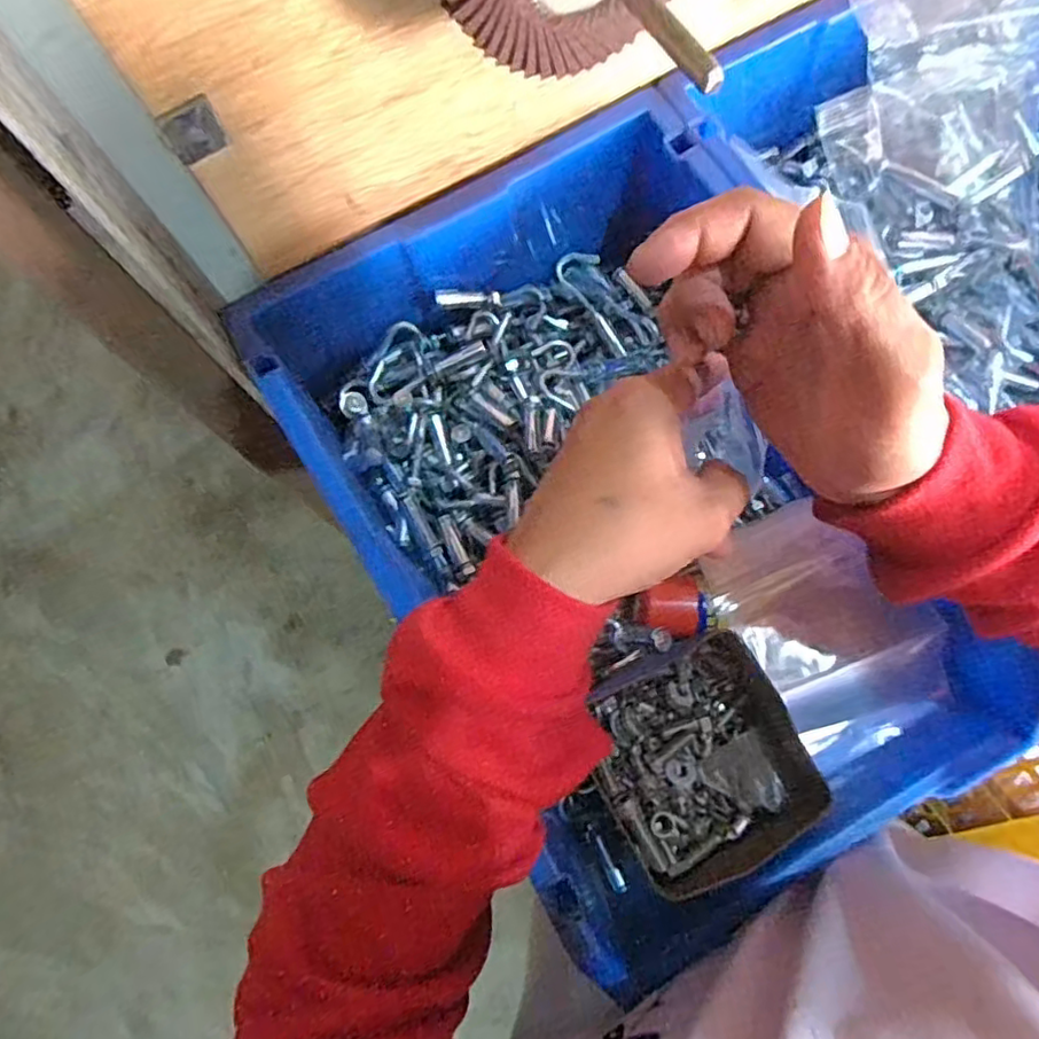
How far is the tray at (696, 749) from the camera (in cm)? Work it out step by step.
Endpoints: (644, 654), (756, 871)
True span: about 14.5 cm
Apparent span = sqrt((756 - 644)^2 + (871 - 654)^2) = 244 px
Focal length: about 690 px
Distance = focal length * true span / apparent span = 690 * 14.5 / 244 = 41.0 cm
